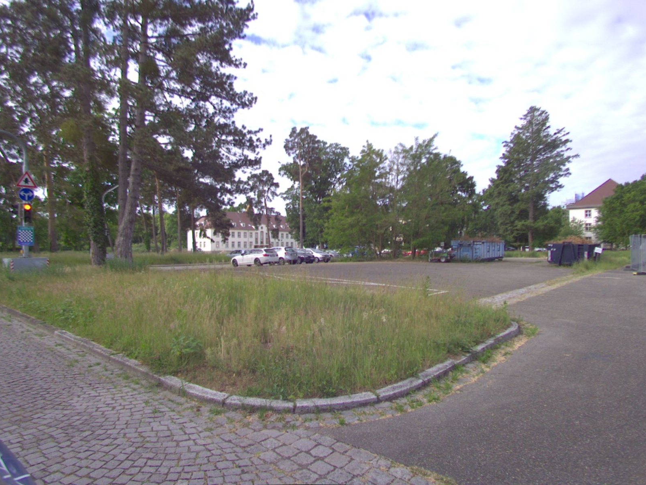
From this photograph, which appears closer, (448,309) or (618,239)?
(448,309)

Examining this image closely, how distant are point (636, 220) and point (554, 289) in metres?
60.6

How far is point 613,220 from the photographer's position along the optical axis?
66621 mm

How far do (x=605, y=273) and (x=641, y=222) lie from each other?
168 ft

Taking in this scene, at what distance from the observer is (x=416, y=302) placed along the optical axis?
7.69 metres

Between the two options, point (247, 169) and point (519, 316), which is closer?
point (519, 316)

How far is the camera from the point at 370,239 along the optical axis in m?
34.5

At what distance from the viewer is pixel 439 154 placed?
109 feet

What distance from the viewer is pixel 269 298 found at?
754 centimetres

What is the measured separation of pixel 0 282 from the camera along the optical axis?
532 inches

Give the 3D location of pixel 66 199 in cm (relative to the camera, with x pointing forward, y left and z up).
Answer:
(3836, 2499, 404)

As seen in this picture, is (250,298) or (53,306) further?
(53,306)

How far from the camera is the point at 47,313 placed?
8.70 meters

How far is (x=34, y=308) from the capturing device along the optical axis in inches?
352

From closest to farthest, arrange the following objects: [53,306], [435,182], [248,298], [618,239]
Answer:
1. [248,298]
2. [53,306]
3. [435,182]
4. [618,239]

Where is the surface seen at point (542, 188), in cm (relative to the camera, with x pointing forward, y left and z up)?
(7882, -4194, 1008)

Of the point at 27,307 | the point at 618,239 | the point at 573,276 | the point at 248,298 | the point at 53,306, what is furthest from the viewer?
the point at 618,239

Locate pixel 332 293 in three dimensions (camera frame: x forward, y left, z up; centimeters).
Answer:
(795, -19, -97)

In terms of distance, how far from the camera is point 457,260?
3334 centimetres

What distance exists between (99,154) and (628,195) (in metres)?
72.3

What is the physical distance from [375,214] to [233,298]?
29616 mm

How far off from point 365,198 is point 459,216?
26.7 feet

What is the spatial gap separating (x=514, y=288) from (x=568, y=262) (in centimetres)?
1635
